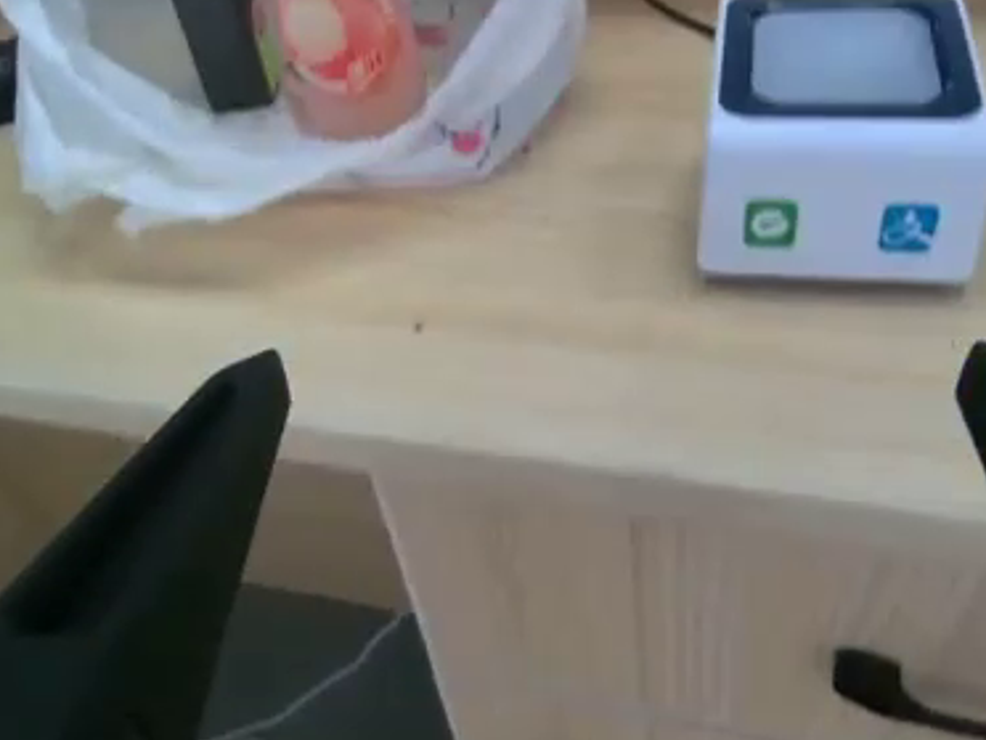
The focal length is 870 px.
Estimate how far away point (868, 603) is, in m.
0.27
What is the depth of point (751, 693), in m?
0.32
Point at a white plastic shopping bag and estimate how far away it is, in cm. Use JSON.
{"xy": [125, 136], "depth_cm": 35.6}
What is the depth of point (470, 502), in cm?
27.3
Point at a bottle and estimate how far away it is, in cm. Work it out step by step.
Position in the image: (353, 80)
Opposite edges: (282, 43), (408, 13)
Apparent size = √((408 − 282)² + (43 − 13)²) = 130 px
Physical size ≈ 5.5 cm
Distance from the camera = focal length × physical size / apparent size = 870 × 5.5 / 130 = 36.8 cm
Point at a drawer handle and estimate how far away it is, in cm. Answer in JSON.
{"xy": [868, 675], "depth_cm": 28.3}
